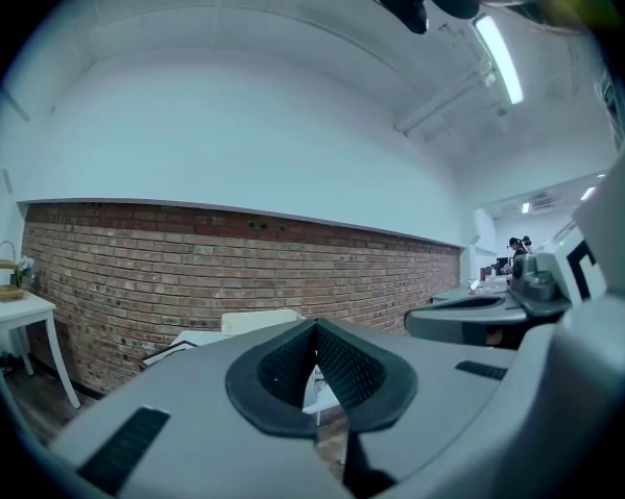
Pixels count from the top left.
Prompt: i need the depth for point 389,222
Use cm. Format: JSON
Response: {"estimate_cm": 116.7}

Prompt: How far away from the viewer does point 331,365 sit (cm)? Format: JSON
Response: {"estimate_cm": 8.7}

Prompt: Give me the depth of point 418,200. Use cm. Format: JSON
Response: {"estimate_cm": 140.2}

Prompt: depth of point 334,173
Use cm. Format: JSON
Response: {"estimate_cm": 98.3}

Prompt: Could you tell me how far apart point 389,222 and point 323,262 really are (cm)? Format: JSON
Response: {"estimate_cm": 62.6}

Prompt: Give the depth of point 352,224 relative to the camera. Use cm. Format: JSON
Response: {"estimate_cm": 101.6}

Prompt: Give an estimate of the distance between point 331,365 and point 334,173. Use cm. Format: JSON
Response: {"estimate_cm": 107.8}

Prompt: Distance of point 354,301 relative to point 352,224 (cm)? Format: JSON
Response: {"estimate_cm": 57.0}

